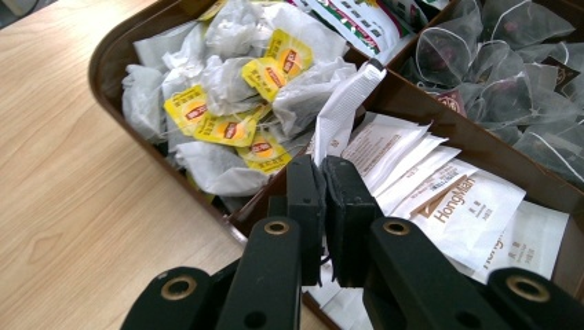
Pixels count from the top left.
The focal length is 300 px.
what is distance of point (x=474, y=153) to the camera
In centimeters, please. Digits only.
16.9

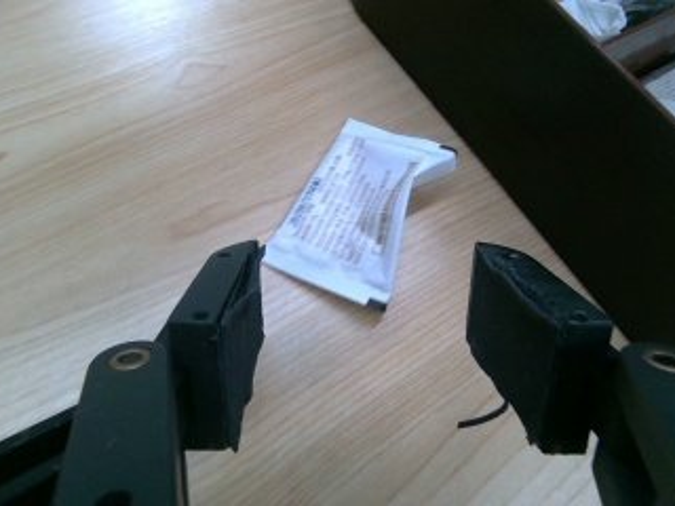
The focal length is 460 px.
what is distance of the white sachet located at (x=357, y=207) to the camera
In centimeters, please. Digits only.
16.1

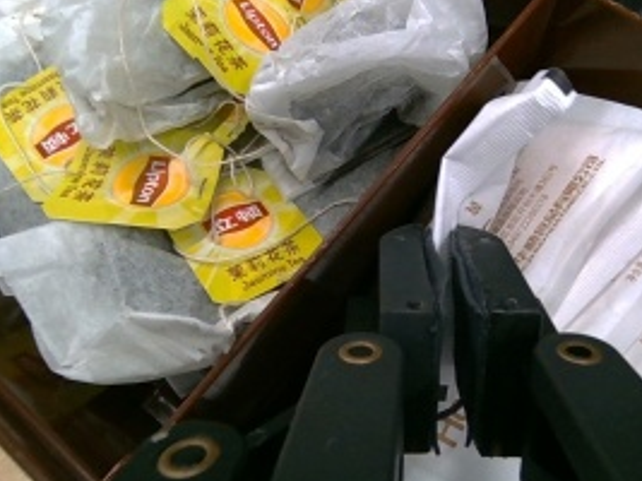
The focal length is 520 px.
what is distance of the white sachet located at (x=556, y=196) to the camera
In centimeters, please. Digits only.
10.9

